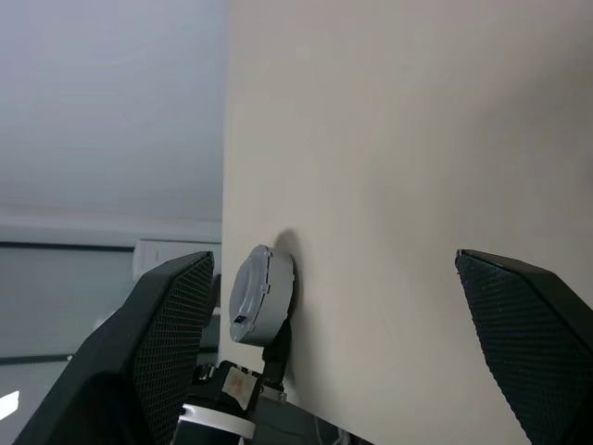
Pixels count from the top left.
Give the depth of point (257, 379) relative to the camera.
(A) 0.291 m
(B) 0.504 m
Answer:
A
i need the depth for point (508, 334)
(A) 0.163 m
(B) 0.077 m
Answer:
B
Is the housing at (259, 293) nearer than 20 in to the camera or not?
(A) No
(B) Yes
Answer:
B
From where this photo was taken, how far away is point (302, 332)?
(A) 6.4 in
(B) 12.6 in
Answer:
B
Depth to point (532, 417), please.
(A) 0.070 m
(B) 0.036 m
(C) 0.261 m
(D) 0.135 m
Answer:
A
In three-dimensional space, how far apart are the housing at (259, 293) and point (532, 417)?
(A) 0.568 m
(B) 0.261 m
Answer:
B
